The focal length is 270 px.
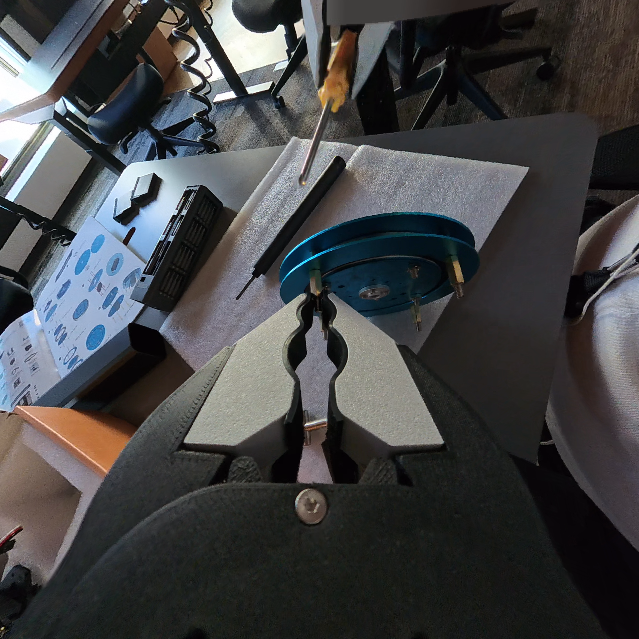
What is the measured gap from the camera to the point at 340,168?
11.63 inches

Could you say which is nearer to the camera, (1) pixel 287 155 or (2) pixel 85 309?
(1) pixel 287 155

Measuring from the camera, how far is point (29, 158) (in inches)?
95.05

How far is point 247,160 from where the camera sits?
39.5 centimetres

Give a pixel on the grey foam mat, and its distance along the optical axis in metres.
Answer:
(432, 186), 0.251 metres

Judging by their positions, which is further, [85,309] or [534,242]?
[85,309]

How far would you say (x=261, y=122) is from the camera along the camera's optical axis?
1.72 m

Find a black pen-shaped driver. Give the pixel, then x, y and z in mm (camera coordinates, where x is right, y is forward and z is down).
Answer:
(297, 221), at (-24, 291, -106)

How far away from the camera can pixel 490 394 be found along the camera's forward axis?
0.18 metres

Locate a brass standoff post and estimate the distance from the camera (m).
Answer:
(315, 282), 0.134 m

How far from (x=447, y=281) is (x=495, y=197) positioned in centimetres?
12.9

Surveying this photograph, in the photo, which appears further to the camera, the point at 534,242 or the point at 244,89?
the point at 244,89

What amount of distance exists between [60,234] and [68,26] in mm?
931

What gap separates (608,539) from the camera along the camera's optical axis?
0.664 feet

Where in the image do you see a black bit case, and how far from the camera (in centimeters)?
(179, 256), 33.9 centimeters

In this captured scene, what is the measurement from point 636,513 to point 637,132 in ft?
1.23

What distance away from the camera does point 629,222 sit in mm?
181

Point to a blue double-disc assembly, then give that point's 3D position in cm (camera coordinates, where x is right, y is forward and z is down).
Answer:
(378, 257), at (2.8, 12.8, -3.0)

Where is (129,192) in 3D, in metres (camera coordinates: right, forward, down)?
(-0.353, 0.498, -0.236)

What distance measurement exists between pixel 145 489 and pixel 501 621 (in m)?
0.07

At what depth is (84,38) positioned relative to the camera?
95.5 centimetres

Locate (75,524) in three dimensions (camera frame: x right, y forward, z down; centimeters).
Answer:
(-17.7, 19.5, 14.9)
